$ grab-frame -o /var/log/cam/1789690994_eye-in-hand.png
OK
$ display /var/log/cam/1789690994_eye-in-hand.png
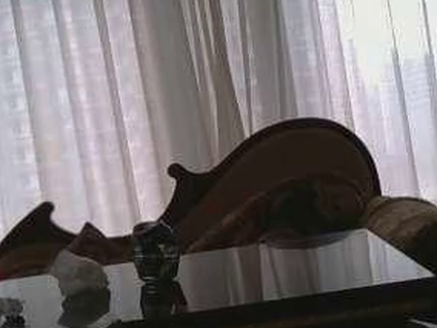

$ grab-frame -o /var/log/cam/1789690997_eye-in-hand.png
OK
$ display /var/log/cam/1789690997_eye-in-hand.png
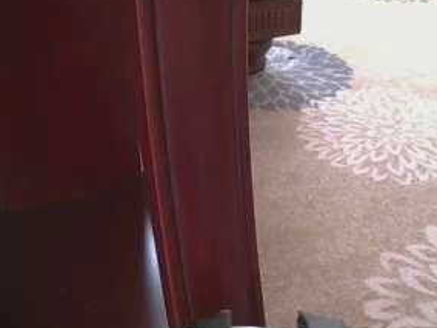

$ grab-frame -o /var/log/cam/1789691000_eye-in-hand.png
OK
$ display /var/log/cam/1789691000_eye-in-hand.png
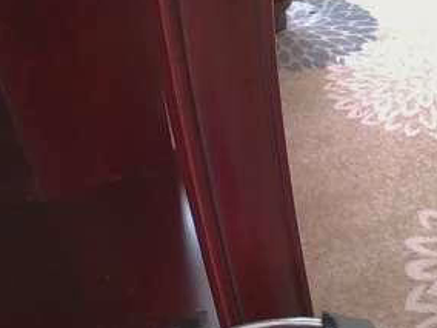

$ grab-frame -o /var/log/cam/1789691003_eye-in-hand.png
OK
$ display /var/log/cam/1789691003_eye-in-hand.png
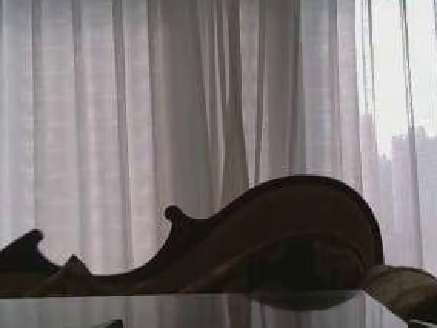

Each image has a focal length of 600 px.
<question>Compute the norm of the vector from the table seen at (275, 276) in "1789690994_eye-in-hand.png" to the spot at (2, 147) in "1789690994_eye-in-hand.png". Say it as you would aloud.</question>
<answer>two hundred forty-seven centimetres</answer>
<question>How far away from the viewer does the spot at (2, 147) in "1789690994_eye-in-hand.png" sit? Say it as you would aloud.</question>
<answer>three hundred five centimetres</answer>
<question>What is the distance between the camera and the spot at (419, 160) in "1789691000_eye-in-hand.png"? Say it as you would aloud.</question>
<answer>eighty-six centimetres</answer>
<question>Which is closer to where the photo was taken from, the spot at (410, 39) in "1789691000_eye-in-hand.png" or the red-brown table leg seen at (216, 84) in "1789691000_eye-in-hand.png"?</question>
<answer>the red-brown table leg seen at (216, 84) in "1789691000_eye-in-hand.png"</answer>
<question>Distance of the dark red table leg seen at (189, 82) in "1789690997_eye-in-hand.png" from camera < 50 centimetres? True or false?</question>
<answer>true</answer>
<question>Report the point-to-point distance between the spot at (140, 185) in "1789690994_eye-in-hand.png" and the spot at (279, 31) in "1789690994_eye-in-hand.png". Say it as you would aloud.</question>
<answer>one hundred four centimetres</answer>
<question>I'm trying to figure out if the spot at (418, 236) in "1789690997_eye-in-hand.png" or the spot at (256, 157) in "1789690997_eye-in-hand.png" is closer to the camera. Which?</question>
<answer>the spot at (418, 236) in "1789690997_eye-in-hand.png"</answer>
